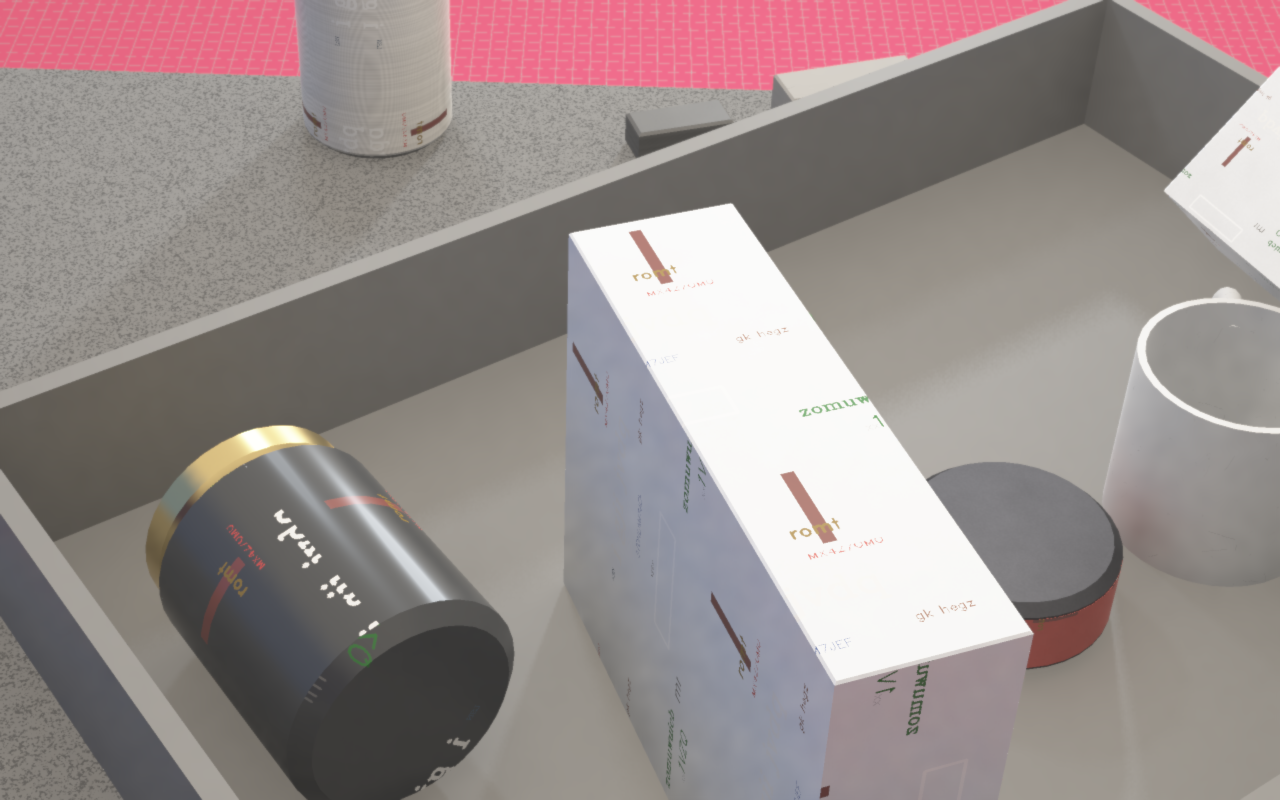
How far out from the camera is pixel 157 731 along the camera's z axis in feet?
2.167

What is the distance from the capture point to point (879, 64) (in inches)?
42.08

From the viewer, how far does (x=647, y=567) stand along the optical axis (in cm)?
70.5

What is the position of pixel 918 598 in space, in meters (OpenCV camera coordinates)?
(0.076, 0.054, 0.585)

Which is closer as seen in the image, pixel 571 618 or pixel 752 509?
pixel 752 509

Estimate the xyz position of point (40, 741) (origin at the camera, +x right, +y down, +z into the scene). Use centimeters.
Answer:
(-21.2, 12.1, 75.3)

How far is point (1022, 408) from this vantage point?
910 mm

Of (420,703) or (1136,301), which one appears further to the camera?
(1136,301)

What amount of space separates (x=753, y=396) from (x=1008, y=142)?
45.2cm

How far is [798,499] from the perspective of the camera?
0.615 meters

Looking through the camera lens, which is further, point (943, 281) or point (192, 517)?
point (943, 281)

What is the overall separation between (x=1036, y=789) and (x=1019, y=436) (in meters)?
0.192

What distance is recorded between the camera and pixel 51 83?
1.090 m

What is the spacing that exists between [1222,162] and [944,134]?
20.3 cm

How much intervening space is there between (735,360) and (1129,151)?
1.547ft

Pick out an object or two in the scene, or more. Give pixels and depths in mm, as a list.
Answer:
- block (672, 125): 1047 mm
- box (766, 540): 601 mm

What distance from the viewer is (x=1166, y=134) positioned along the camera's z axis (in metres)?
1.043

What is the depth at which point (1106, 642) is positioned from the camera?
80.4 centimetres
